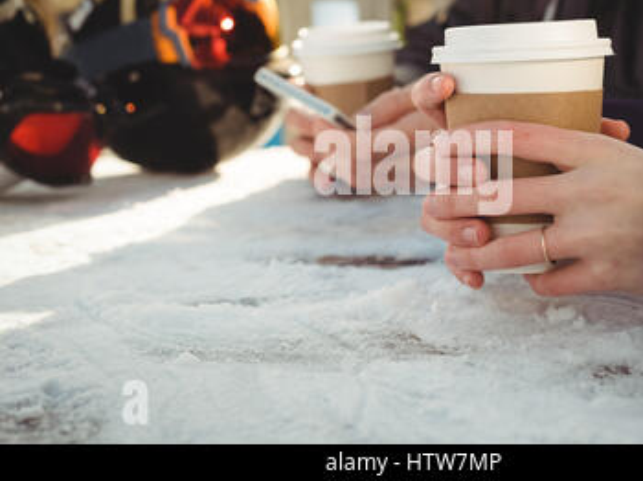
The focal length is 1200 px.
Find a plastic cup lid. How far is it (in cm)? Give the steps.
Position in the image: (522, 43)
Opposite edges: (434, 48), (609, 39)
Size in pixels = √((609 - 434)² + (48 - 39)²) = 175 px
Real size ≈ 9.0 cm
Distance from the camera = focal length × real size / size in pixels = 1200 × 9.0 / 175 = 61.7 cm
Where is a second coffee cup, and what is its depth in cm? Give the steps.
Position in the image: (526, 89)
Opposite edges: (522, 272), (528, 22)
Size in pixels = √((528 - 522)² + (272 - 22)²) = 250 px
Real size ≈ 13.1 cm
Distance from the camera = focal length × real size / size in pixels = 1200 × 13.1 / 250 = 62.9 cm
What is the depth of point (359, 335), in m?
0.647
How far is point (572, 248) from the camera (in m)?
0.641
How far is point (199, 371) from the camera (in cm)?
59.8
